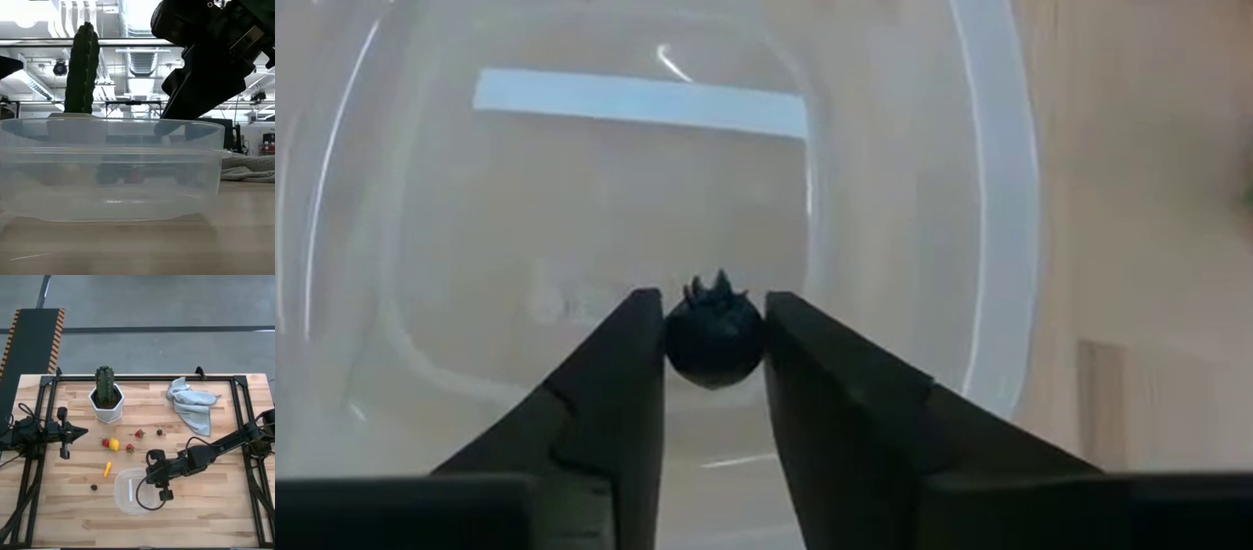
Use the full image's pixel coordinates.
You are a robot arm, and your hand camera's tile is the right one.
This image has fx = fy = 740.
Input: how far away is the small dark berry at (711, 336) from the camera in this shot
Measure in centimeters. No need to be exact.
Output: Around 10 centimeters.
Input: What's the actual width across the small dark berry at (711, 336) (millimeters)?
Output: I'd say 15 millimeters.
